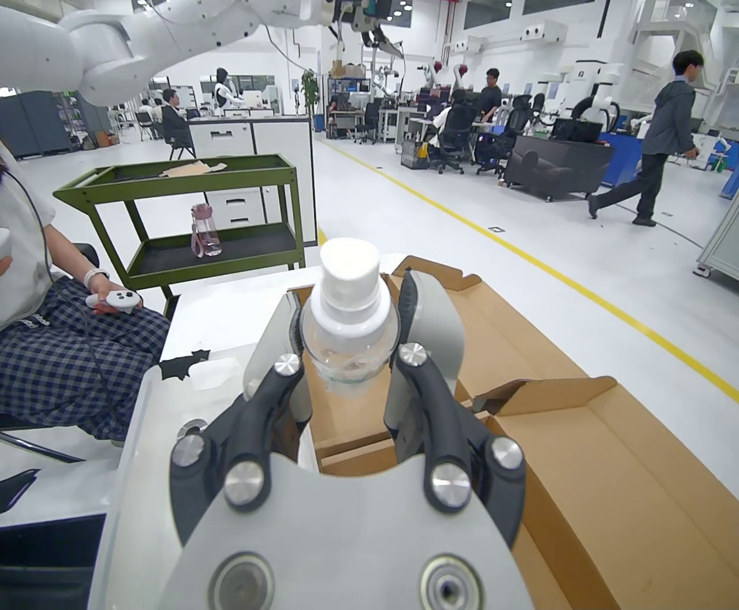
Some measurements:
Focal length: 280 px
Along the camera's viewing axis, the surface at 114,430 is 2.0 ft out.
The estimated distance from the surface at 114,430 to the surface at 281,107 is 22.0 ft.
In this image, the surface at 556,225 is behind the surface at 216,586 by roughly 8.5 ft.
